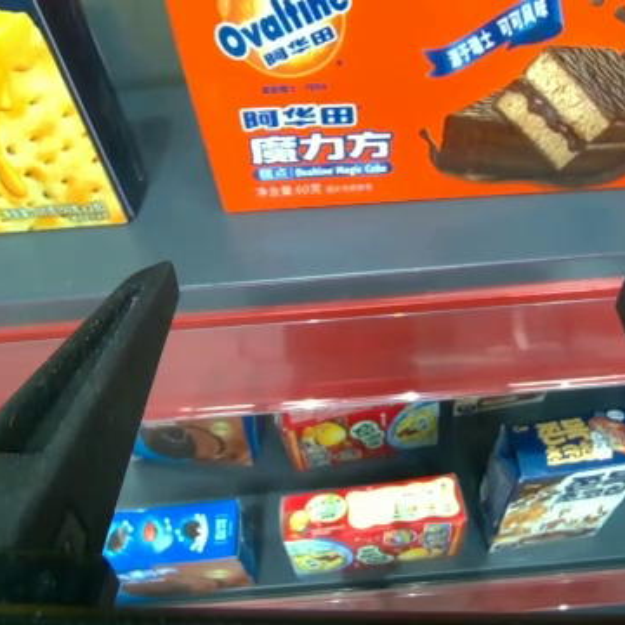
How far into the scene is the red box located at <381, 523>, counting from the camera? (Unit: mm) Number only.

457

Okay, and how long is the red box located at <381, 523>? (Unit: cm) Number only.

14.8

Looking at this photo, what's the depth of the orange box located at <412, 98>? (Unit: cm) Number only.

22.2

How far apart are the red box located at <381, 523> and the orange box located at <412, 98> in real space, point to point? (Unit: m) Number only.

0.344

